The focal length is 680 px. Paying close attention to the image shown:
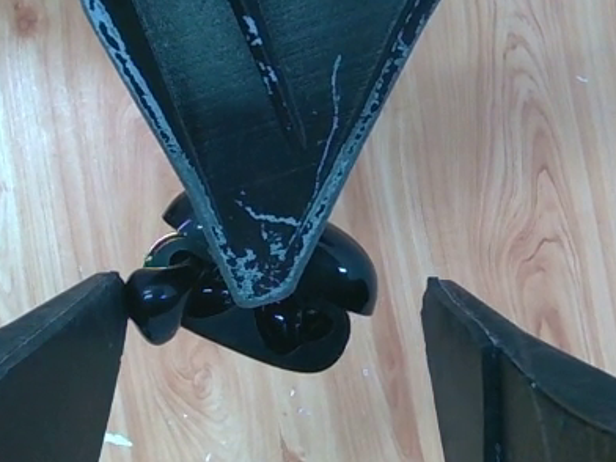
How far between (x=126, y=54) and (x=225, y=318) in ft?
0.220

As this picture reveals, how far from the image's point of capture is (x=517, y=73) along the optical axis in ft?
1.242

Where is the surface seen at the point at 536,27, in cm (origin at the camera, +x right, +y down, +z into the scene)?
(13.0, -11.6, 38.0)

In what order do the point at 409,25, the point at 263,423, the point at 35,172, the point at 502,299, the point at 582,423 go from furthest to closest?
1. the point at 502,299
2. the point at 263,423
3. the point at 35,172
4. the point at 409,25
5. the point at 582,423

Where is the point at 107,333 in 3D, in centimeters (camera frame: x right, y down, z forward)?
(-3.8, 2.0, 12.8)

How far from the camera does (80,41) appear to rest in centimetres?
33.5

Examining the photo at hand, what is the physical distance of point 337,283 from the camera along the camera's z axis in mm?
147

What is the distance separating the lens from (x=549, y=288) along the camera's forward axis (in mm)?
383

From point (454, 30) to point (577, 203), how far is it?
0.395ft

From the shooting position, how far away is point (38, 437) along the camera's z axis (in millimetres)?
95

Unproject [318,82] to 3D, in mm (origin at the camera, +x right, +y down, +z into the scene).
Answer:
(2, -27, 122)

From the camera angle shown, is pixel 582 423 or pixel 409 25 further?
pixel 409 25

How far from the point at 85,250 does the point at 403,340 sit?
6.81 inches

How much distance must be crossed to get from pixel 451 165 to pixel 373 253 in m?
0.066

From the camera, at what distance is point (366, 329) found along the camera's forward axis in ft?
1.194

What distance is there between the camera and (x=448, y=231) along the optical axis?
37.2 centimetres

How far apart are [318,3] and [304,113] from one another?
0.020 metres

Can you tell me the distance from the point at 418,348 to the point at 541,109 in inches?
5.95

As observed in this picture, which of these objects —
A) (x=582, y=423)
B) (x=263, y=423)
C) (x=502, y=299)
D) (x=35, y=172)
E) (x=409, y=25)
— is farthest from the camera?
(x=502, y=299)

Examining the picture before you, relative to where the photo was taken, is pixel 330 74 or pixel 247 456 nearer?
pixel 330 74

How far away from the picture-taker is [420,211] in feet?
1.210

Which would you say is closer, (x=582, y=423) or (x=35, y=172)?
(x=582, y=423)

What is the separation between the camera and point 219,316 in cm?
15.7
